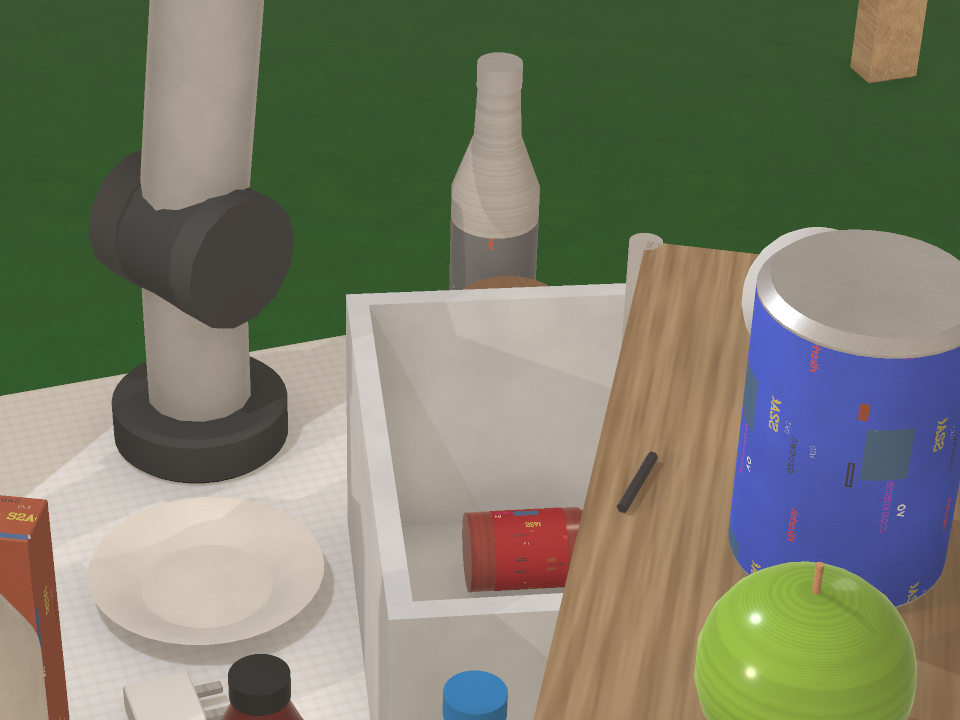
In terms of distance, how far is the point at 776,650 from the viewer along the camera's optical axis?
636 mm

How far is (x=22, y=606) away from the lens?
3.672 feet

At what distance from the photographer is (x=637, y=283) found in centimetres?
90.8

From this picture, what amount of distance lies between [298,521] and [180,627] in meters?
0.111

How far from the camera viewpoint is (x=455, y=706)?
1008 mm

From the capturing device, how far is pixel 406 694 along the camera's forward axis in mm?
1095

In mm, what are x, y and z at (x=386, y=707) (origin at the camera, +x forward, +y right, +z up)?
(1111, -47, -175)

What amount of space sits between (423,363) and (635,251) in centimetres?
41.5

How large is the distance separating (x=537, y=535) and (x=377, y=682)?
0.186m

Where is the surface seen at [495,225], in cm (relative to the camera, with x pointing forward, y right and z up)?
(147.8, 1.0, 9.0)

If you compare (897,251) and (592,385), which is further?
(592,385)

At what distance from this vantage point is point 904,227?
10.635 feet

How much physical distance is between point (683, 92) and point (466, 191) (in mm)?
2168

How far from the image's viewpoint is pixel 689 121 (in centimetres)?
350.7

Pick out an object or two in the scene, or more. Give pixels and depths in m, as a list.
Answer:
- can (852, 411): 0.685 m

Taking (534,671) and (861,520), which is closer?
(861,520)

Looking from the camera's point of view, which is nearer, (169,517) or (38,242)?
(169,517)

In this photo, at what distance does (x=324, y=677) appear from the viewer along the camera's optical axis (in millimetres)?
1284
